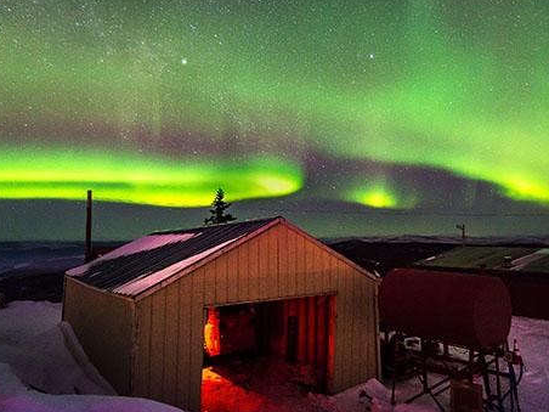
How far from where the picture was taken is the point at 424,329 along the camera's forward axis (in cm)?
1249

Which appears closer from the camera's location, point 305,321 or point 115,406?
point 115,406

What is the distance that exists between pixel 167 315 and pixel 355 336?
6.50m

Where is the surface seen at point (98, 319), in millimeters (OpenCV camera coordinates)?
(-5419, 3534, 14047)

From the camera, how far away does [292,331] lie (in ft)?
56.3

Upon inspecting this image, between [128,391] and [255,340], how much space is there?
8.76 m

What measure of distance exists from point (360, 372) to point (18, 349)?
1194 centimetres

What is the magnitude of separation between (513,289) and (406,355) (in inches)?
637

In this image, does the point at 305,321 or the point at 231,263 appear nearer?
the point at 231,263

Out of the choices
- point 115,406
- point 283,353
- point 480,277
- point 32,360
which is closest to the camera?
point 115,406

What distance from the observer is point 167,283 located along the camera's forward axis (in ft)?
37.4

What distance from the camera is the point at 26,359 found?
48.4 feet

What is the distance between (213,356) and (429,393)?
9.21 metres

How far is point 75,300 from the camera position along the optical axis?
57.2 ft

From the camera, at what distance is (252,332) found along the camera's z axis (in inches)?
764

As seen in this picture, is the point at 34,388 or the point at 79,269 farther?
the point at 79,269

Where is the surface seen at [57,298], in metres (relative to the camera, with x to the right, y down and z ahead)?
(-25.54, 11.02, 53.97)

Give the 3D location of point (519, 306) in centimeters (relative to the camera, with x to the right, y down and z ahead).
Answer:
(1587, 658, 2685)

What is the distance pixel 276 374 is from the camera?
1604cm

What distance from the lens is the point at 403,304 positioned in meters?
13.2

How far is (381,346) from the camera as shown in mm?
16354

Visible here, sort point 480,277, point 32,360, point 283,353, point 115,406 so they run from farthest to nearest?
point 283,353 → point 32,360 → point 480,277 → point 115,406

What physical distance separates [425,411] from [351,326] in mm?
3439
